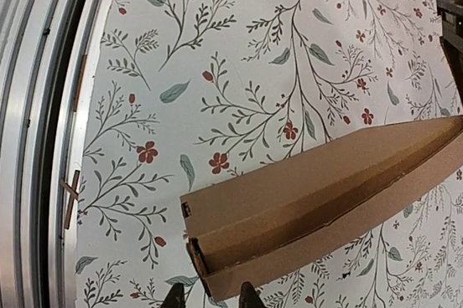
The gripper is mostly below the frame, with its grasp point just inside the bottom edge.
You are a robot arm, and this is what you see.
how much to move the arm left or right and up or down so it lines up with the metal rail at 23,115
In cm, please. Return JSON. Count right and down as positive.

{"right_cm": -17.4, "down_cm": -1.8}

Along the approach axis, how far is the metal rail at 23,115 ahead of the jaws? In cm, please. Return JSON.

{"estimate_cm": 15.8}

